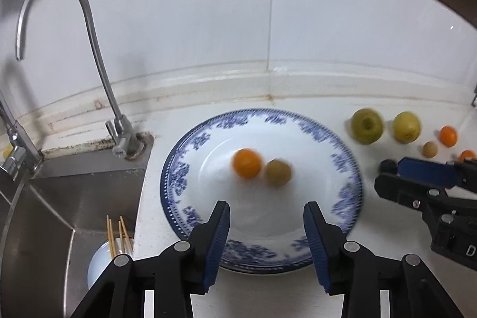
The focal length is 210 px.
> Please state how far the tan round fruit located at [277, 172] has to travel left/right, up/down and forward/back, in directions relative to the camera, to get to the blue-and-white plate located at [342, 160].
7.7 cm to the right; 1.1 cm up; 3.3 cm forward.
> Is the tan round fruit located at [277, 172] under 7 cm across? (Y/N)
Y.
